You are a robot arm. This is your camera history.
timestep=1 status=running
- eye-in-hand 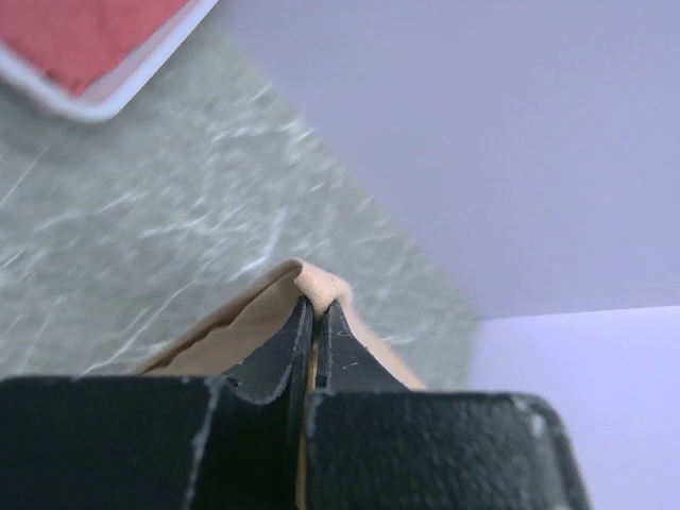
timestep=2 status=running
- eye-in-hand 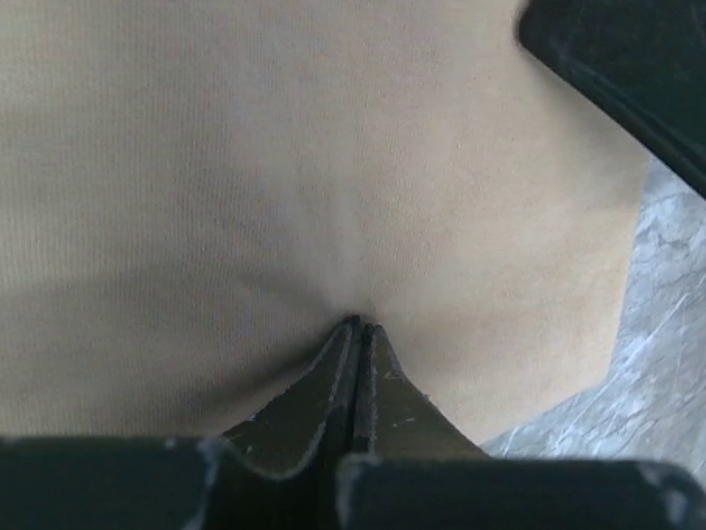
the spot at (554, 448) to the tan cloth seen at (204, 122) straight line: 8.1 inches.
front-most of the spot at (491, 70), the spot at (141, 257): The spot at (141, 257).
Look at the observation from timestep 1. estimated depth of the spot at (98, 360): 16.6 inches.
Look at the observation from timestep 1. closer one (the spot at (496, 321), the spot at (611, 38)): The spot at (611, 38).
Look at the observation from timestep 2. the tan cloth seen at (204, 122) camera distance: 4.6 inches.
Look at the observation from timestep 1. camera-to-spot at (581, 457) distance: 31.1 inches.
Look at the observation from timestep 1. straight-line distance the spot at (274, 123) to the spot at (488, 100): 12.8 inches.
